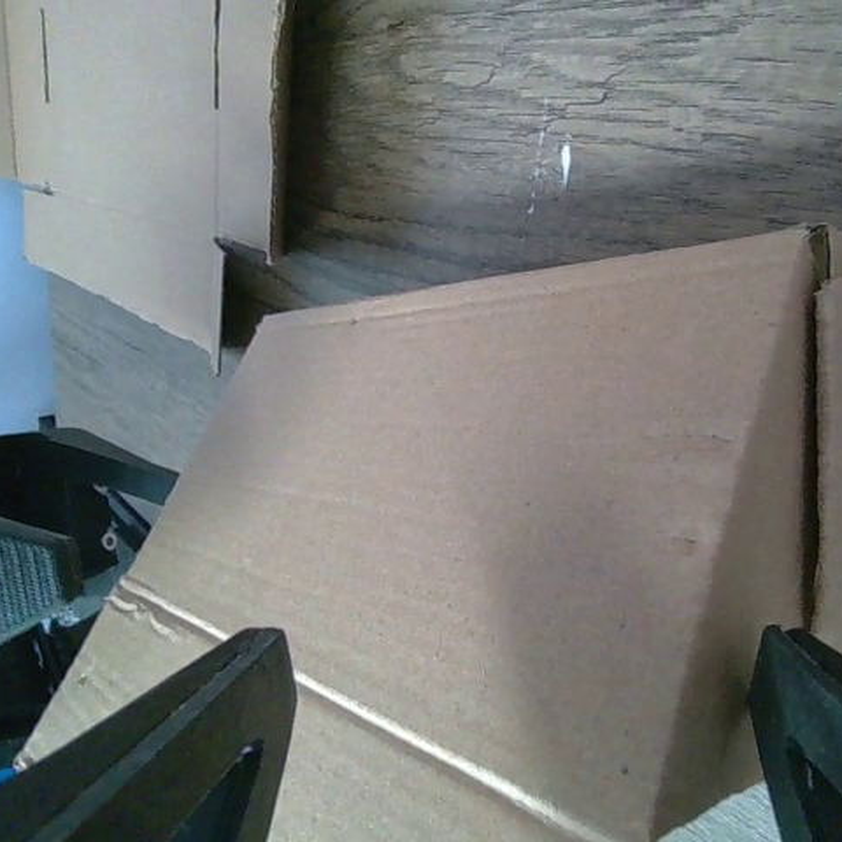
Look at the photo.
Depth-wise, along the approach, the box located at (135, 113) lies in front of the fingers by 352 millimeters.
In the pointing direction, the distance still to close between the jaws and the cardboard located at (521, 507) is 25 millimeters.
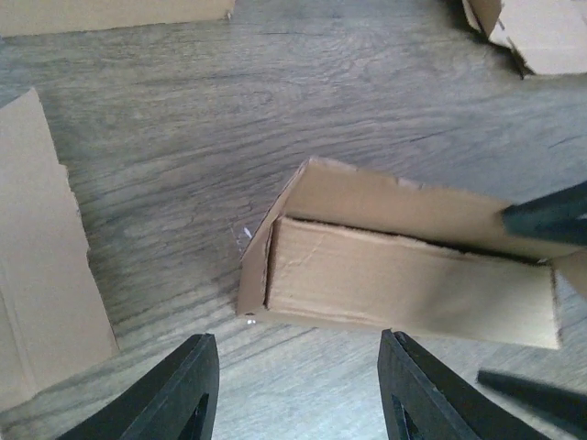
Depth-wise, along the approach, the box located at (355, 247) lies in front of the fingers by 93 millimeters.
In the pointing direction, the distance still to close between the jaws and the cardboard located at (56, 332) is 84 millimeters.
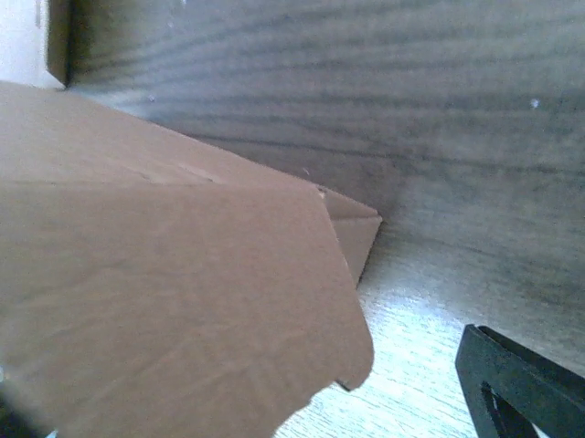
Depth-wise, along the approach, the box located at (35, 26) lies in front of the fingers by 312 millimeters.
